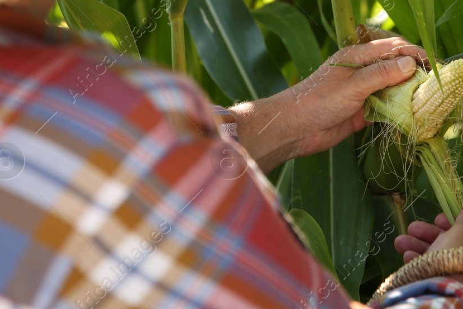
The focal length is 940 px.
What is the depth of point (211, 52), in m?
1.247
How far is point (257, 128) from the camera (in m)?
1.066
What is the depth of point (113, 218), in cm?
59.9
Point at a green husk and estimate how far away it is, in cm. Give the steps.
Position in the image: (442, 176)
Edges: (429, 138), (457, 216)
Size in the image = √((457 - 429)² + (216 - 138)²) = 83 px
True size ≈ 9.0 cm
Depth = focal length × true size / size in the image = 940 × 9.0 / 83 = 101.9 cm
